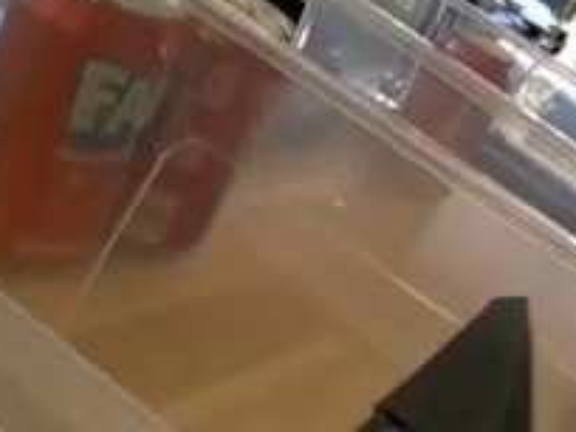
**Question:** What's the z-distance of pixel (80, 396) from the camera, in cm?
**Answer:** around 14.0 centimeters

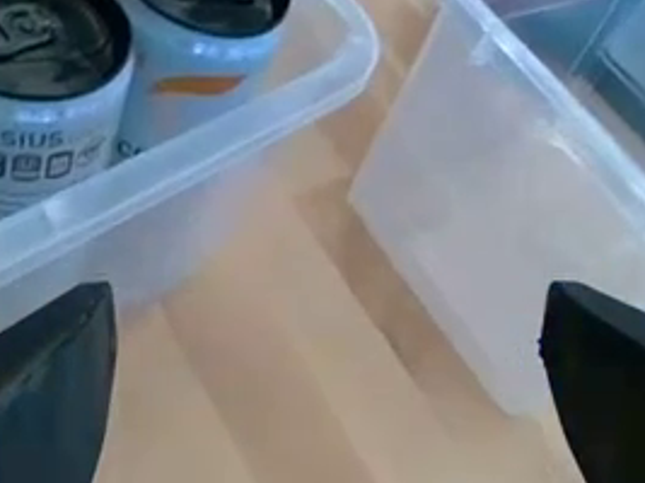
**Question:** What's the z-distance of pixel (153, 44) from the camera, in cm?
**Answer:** around 22.2 centimeters

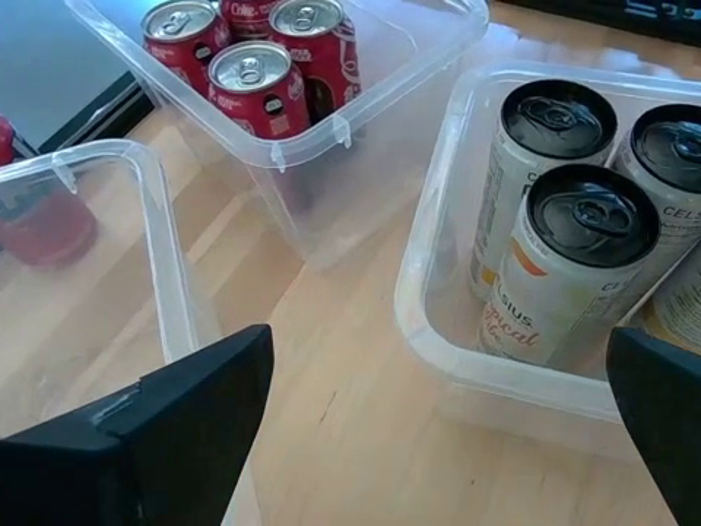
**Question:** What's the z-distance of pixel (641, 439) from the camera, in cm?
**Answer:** around 8.7 centimeters

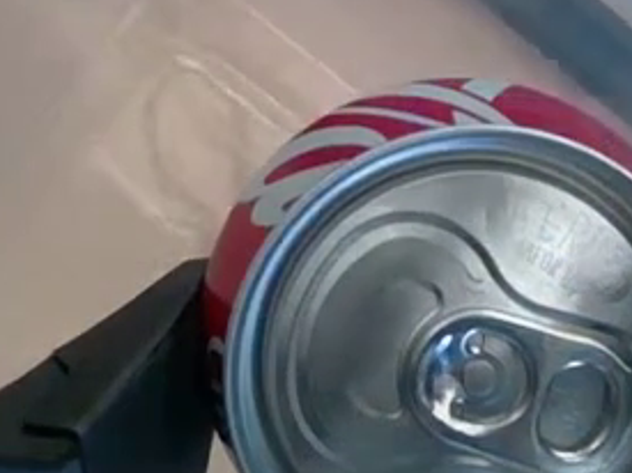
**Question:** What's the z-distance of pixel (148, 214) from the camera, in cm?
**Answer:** around 25.2 centimeters

